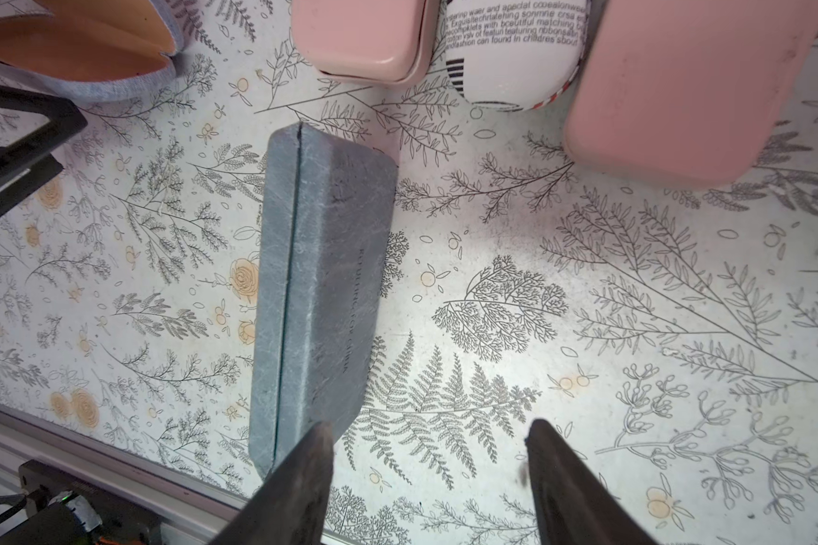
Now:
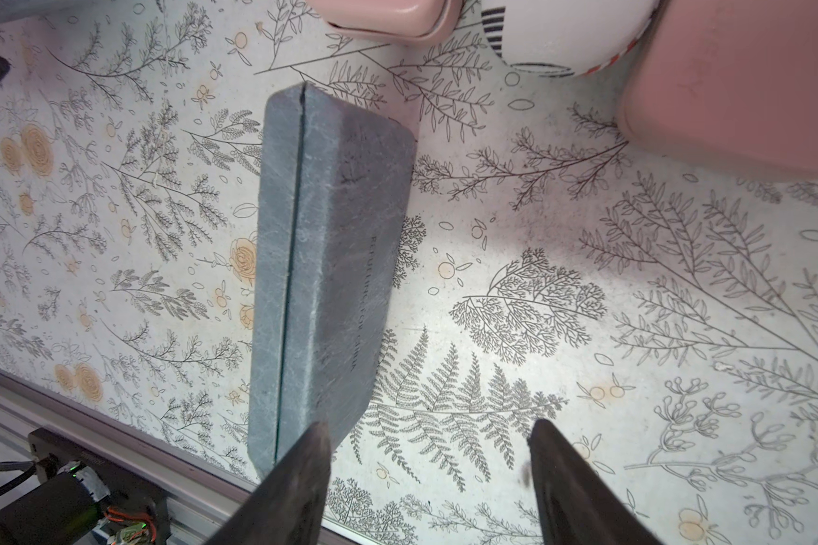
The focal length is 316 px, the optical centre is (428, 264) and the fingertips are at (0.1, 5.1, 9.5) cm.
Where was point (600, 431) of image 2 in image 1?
[571, 419]
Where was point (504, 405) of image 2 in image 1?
[485, 401]
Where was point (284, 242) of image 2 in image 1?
[284, 255]
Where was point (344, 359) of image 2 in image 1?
[337, 360]
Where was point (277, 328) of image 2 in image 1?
[277, 331]
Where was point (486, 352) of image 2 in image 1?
[466, 352]
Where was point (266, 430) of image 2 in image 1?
[266, 428]
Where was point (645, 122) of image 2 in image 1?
[583, 146]
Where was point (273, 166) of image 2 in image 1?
[274, 190]
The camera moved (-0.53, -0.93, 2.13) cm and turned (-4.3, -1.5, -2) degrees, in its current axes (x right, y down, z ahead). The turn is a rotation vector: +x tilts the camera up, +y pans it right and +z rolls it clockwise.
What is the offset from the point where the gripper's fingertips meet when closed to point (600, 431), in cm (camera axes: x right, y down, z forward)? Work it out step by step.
Match in image 1: (571, 419)
Lens distortion: small
Without the rotation = (571, 419) rotated by (4.3, 1.5, 2) degrees = (571, 397)
Disparity in y = 397 − 431 = -34 px
Pixels from centre = 397 − 264 = 133 px
Depth = (focal length × move down − pixels from centre × move ahead) ÷ disparity = (316 × (-0.93) − 133 × 2.13) ÷ (-34) = (-293.88 − 283.29) ÷ (-34) = -577.17 ÷ (-34) = 17.0 cm
Right of the camera ≈ 9.3 cm
Down from the camera ≈ 8.4 cm
From the fingertips = (right, down, depth) − fingertips = (9.3, 8.4, 17.0) − (0.1, 5.1, 9.5) = (9.2, 3.3, 7.5) cm
Between the fingers? no
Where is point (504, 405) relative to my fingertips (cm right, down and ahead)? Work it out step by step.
Match in image 1: (485, 401)
Lens distortion: small
Without the rotation = (485, 401) rotated by (4.3, 1.5, 2) degrees = (487, 376)
Disparity in y = 376 − 405 = -29 px
Pixels from centre = 376 − 264 = 112 px
Depth = (focal length × move down − pixels from centre × move ahead) ÷ disparity = (316 × (-0.93) − 112 × 2.13) ÷ (-29) = (-293.88 − 238.56) ÷ (-29) = -532.44 ÷ (-29) = 18.4 cm
Right of the camera ≈ 4.4 cm
Down from the camera ≈ 7.7 cm
From the fingertips = (right, down, depth) − fingertips = (4.4, 7.7, 18.4) − (0.1, 5.1, 9.5) = (4.3, 2.6, 8.9) cm
Between the fingers? no
